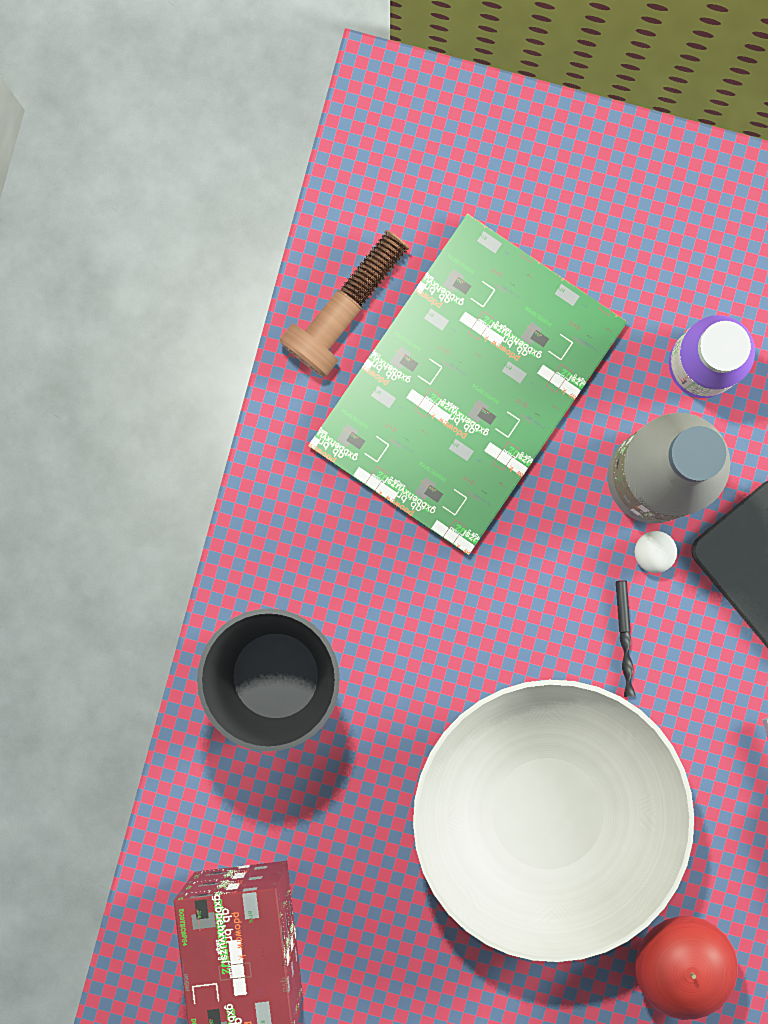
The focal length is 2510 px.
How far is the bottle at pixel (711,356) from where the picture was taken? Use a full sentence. The distance between the lens and the bottle at pixel (711,356) is 151 cm.
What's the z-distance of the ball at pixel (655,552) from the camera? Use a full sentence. Measured from the camera, the ball at pixel (655,552) is 158 cm away.
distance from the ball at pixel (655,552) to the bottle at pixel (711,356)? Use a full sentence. A straight line from the ball at pixel (655,552) to the bottle at pixel (711,356) would be 14 cm long.
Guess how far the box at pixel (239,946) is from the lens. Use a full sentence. The box at pixel (239,946) has a depth from the camera of 143 cm.
